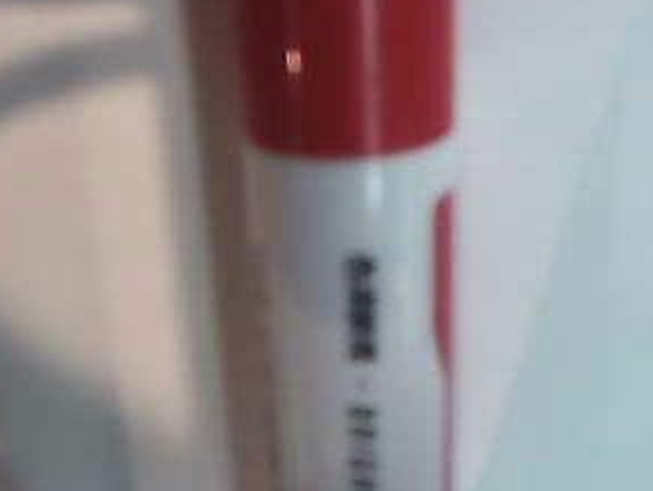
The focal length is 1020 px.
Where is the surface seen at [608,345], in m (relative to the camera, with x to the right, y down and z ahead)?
(0.026, 0.009, 0.094)

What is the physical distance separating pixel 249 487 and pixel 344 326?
0.03m

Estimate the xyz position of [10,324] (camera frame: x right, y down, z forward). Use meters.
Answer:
(-0.029, 0.007, 0.098)

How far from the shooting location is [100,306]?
0.10 m

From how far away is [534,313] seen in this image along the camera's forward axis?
0.09 m

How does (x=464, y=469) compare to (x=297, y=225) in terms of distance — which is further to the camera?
(x=464, y=469)

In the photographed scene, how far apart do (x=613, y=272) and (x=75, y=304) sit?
49mm

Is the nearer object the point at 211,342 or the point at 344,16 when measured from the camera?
the point at 344,16

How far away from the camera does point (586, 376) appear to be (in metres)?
0.10

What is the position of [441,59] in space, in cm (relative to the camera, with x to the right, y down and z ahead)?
(0.8, -1.3, 7.4)

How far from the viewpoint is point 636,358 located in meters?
0.09

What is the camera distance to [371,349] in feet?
0.25

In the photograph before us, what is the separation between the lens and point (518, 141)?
8.6 cm

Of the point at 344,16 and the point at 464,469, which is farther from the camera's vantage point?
the point at 464,469

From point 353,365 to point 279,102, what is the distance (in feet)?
0.07

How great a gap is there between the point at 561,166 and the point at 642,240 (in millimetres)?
10

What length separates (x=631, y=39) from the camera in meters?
0.08

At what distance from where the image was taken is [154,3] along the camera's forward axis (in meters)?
0.08

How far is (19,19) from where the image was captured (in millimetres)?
85

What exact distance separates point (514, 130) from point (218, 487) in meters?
0.05
